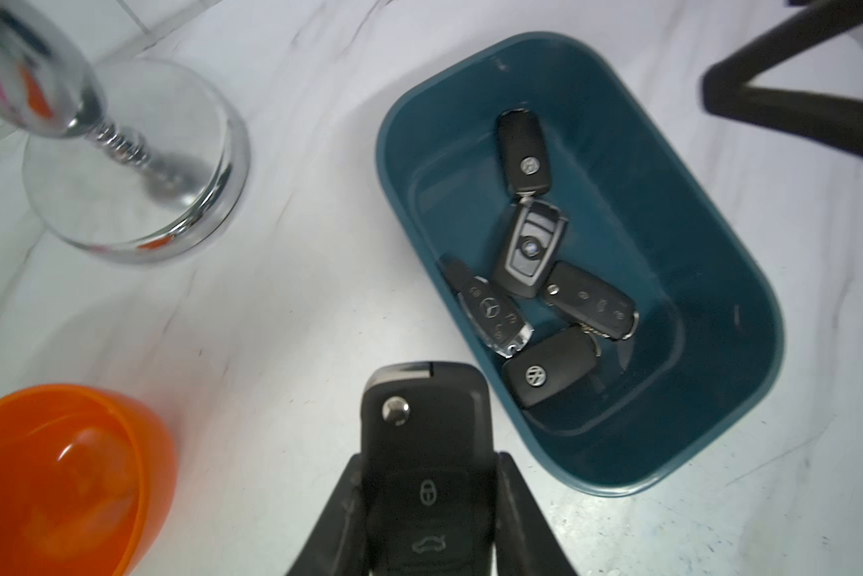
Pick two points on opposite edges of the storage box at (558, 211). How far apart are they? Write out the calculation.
Real size ~ 24.6 cm
Endpoints: (469, 57), (698, 452)
Size in pixels = sqrt((698 - 469)**2 + (452 - 57)**2) = 457 px
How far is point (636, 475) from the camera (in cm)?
17.1
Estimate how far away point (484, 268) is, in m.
0.246
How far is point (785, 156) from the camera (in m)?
0.274
